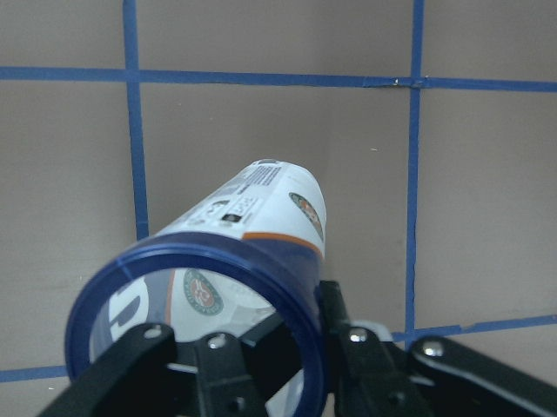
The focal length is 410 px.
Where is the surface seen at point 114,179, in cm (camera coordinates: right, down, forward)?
(-13.8, -2.2, 32.7)

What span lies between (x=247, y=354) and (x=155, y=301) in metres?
0.090

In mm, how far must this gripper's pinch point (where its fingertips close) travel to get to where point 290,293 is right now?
34

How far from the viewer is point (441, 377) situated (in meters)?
0.101

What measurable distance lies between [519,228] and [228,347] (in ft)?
1.276

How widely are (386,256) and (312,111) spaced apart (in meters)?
0.150

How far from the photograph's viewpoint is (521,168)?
0.400 m

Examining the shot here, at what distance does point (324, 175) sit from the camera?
360mm

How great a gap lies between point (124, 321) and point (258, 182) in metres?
0.098

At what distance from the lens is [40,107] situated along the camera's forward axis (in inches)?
12.23

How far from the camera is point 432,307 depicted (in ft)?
1.301

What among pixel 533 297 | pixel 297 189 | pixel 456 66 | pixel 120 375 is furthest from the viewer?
pixel 533 297

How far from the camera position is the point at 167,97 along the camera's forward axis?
32.8cm

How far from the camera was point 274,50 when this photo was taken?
34.1 centimetres

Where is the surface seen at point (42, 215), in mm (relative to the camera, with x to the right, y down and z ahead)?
(-191, 6, 319)

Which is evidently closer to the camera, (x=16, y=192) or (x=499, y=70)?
(x=16, y=192)

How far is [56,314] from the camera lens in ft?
1.081

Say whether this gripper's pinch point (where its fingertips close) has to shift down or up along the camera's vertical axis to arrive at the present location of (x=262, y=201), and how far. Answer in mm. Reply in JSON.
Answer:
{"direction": "up", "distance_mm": 41}

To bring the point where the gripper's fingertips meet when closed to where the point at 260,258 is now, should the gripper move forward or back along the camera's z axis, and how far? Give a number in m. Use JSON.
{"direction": "back", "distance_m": 0.025}

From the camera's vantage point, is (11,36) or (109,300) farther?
(11,36)

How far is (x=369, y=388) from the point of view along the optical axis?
3.39 inches

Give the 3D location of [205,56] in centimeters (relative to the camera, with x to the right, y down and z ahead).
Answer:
(-6.5, -12.2, 33.1)

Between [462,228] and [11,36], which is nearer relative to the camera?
[11,36]

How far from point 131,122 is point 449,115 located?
0.922 ft

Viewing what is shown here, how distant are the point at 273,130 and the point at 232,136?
0.035 m

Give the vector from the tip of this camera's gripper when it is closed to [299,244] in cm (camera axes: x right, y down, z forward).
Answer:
(-0.5, -2.3, 1.2)

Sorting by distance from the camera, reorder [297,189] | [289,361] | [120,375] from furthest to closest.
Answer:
[297,189] > [289,361] > [120,375]
